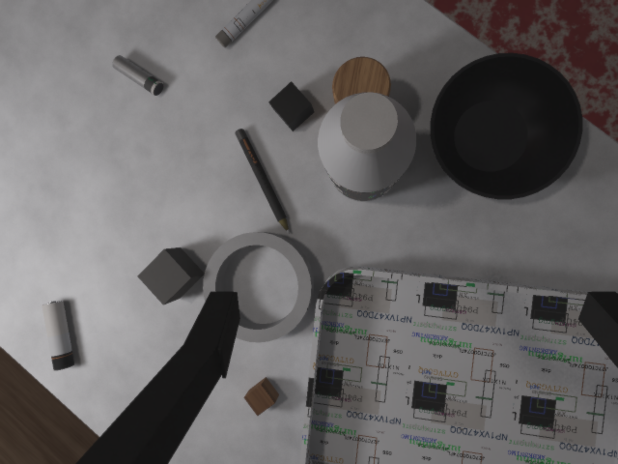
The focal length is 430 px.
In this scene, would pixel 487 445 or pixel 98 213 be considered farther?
pixel 98 213

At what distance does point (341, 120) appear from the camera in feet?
0.751

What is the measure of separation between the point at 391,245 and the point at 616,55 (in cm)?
119.7

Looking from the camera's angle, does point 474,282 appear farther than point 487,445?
No

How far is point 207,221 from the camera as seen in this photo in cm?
41.7

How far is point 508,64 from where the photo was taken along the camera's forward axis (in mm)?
355

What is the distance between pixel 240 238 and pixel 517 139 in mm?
260

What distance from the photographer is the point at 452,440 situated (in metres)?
0.390

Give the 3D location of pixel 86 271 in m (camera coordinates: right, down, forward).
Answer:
(-0.222, 0.039, 0.431)

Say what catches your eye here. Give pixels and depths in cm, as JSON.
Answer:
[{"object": "bottle", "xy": [368, 136], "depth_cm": 22.7}, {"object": "block", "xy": [170, 275], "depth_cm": 38.5}, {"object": "cylinder", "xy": [360, 78], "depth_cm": 33.8}, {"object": "bowl", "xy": [506, 126], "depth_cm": 38.2}, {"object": "cube", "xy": [292, 106], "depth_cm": 38.0}, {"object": "pen", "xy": [262, 178], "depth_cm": 40.1}]

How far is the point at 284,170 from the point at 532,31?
3.732 ft

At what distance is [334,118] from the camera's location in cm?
26.6

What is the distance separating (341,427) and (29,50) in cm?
48.1

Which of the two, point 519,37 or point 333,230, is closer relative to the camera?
point 333,230

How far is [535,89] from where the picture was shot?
0.364 metres

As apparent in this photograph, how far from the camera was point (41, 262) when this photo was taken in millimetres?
437

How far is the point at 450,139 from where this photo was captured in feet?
1.261

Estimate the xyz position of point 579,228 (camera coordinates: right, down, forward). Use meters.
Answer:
(0.238, -0.003, 0.380)
